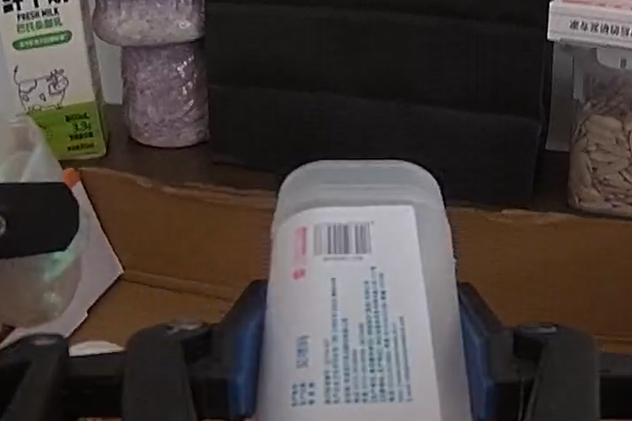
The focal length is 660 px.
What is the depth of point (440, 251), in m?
0.125
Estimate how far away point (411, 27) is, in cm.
43.8
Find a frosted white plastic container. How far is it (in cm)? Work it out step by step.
Location: (362, 309)
Opposite edges: (264, 318), (461, 318)
Size in the image = 461 - 264 = 197 px
Real size ≈ 3.4 cm
Distance from the camera = focal length · real size / size in the image = 660 · 3.4 / 197 = 11.4 cm
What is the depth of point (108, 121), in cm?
60.4
